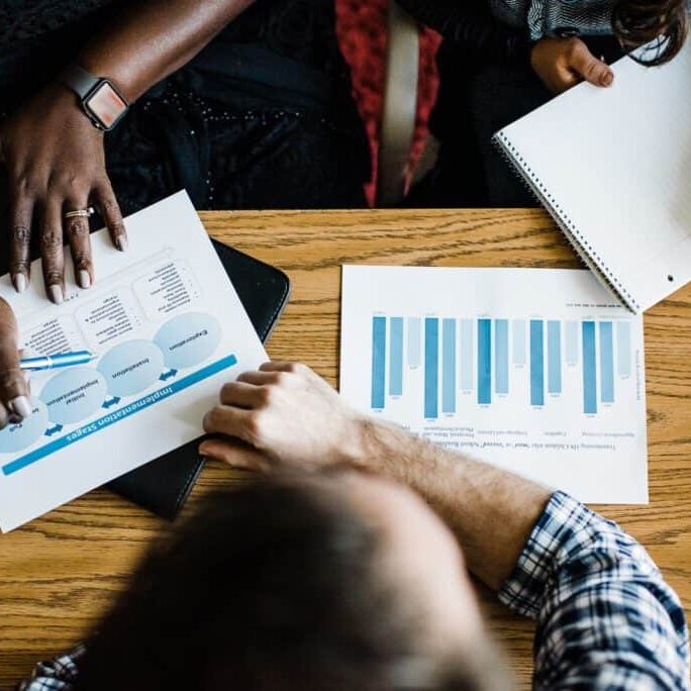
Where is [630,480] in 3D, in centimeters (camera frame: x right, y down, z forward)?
(30, 14, 99)

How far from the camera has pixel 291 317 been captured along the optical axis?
1.04 m

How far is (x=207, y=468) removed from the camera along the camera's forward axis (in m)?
1.00

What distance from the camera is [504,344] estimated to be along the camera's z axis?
1.03 metres

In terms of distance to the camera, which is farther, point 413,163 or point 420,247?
point 413,163

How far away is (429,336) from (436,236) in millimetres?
113

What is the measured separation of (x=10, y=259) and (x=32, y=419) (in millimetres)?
188

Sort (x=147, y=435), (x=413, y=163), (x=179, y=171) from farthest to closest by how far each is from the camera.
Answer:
(x=413, y=163)
(x=179, y=171)
(x=147, y=435)

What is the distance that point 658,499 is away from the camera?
0.98m

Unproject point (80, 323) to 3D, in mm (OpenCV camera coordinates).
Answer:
(-286, -23, 1024)

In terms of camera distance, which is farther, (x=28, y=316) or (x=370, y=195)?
(x=370, y=195)

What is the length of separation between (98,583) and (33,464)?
141mm

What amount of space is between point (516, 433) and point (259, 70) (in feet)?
2.05

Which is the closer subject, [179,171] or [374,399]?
[374,399]

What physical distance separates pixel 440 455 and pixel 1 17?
0.76m

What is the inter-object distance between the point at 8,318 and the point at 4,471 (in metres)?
0.16

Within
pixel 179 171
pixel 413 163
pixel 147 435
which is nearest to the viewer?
pixel 147 435

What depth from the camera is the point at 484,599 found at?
3.17ft

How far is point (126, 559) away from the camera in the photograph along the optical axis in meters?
0.98

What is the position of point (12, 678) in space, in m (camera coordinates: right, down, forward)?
(-0.34, 0.34, 0.97)

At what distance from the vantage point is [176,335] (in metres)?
1.02

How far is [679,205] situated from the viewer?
1.04 meters

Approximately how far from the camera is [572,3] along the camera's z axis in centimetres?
116
